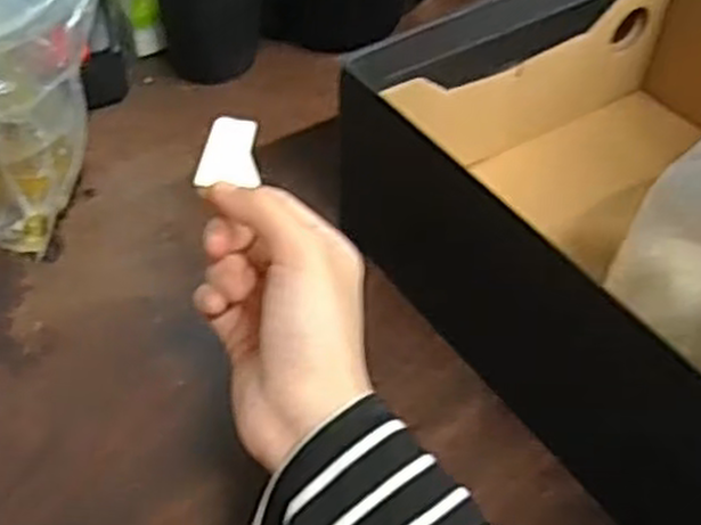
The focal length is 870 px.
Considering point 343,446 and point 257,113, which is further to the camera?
point 257,113

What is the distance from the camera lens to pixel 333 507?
1.052ft

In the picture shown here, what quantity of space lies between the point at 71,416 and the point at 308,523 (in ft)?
0.558

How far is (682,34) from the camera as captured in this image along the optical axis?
0.584 m

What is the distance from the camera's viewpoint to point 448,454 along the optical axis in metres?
0.423

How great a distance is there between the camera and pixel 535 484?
1.367 feet

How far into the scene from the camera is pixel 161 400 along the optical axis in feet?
1.448

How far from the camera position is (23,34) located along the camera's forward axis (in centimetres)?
42.3

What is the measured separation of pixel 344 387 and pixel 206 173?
11.3 centimetres

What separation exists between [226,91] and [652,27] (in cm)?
27.6

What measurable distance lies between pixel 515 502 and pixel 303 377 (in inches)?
5.34

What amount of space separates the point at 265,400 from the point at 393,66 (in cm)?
20.9

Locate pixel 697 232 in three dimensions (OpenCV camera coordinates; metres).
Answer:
(0.159, -0.013, 0.437)

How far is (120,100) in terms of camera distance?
0.600 m

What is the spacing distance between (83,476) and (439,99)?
28.1 centimetres

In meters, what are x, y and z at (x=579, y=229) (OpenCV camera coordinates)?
(0.130, -0.018, 0.532)

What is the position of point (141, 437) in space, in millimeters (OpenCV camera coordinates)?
(-106, 89, 426)

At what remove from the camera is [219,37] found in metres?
0.596

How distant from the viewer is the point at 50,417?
0.431m
